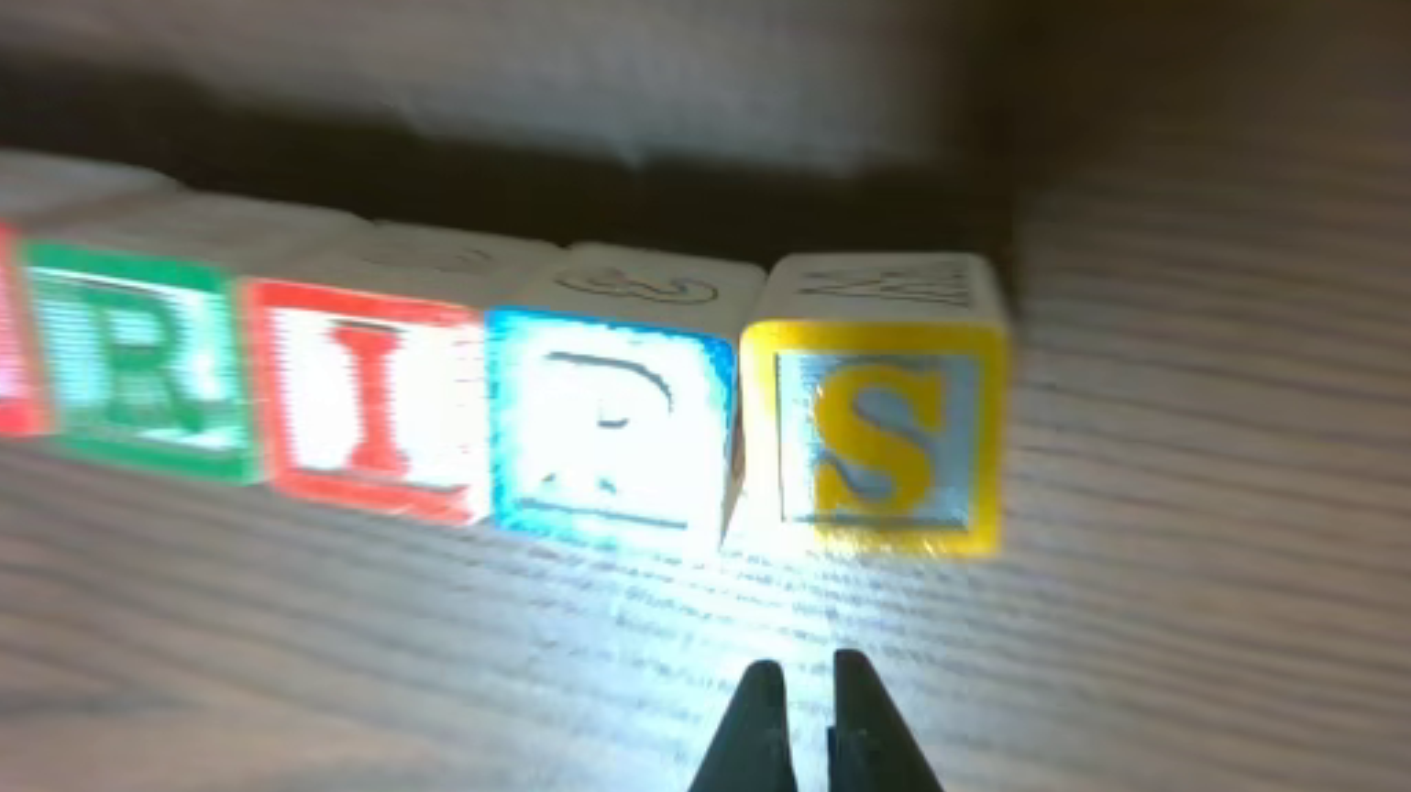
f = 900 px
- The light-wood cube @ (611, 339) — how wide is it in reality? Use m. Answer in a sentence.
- A grasp on the light-wood cube @ (611, 339) requires a jaw opening of about 0.030 metres.
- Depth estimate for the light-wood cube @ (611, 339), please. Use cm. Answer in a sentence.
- The light-wood cube @ (611, 339) appears at a camera distance of 10.2 centimetres.
